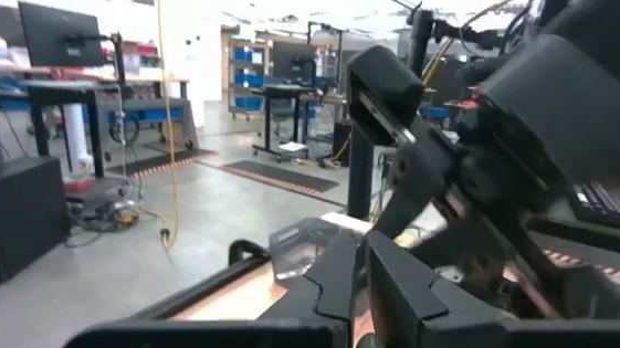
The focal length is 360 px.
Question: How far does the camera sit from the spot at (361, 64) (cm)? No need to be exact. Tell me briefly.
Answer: The spot at (361, 64) is at a depth of 19 cm.

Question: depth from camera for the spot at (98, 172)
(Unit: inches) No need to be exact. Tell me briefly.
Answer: From the lens, the spot at (98, 172) is about 139 in away.

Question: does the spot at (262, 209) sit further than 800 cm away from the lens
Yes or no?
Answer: No.

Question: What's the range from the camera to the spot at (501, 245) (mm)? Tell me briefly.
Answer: From where the picture was taken, the spot at (501, 245) is about 153 mm away.

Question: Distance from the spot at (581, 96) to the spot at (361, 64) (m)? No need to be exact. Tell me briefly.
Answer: The spot at (361, 64) and the spot at (581, 96) sit about 0.10 m from each other.

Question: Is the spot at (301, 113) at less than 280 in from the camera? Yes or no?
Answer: Yes.

